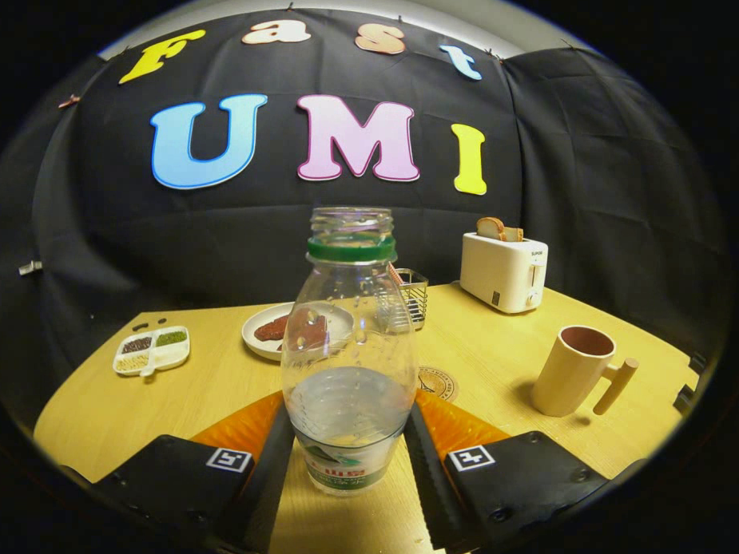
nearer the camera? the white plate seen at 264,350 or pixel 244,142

The white plate seen at 264,350, it seems.

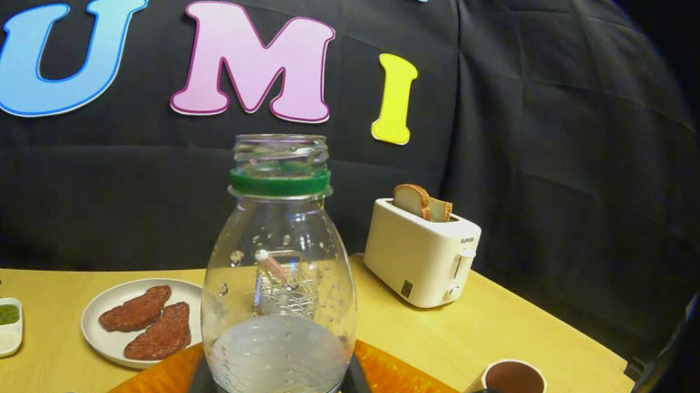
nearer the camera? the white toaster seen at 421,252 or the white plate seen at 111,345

The white plate, it seems.

